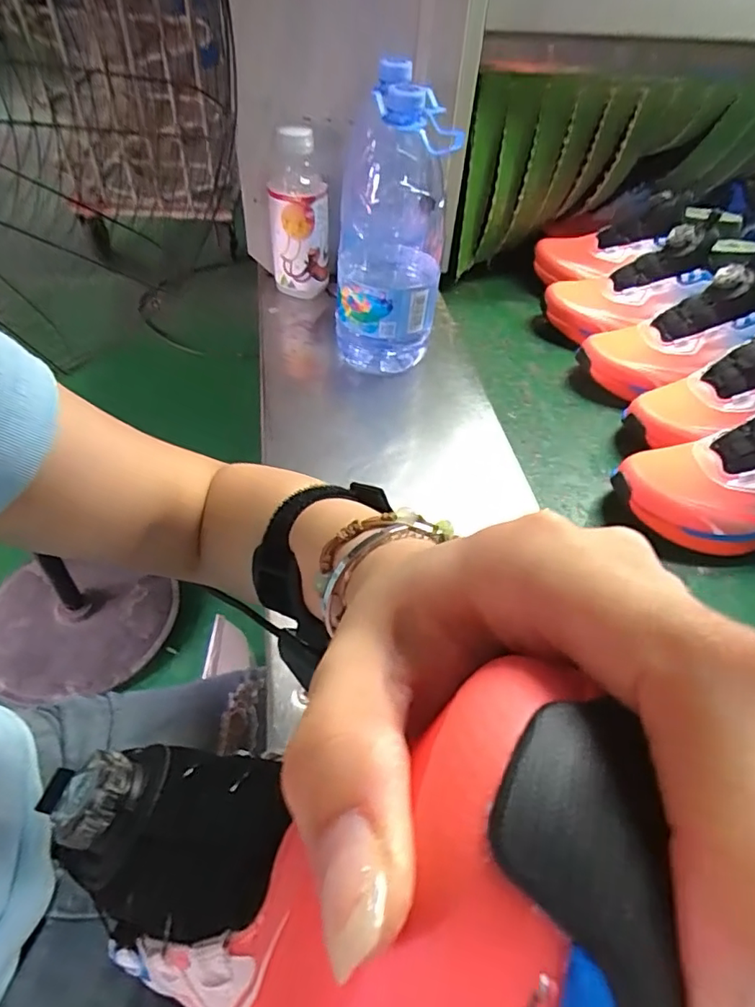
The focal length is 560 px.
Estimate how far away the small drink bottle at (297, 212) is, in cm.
66.0
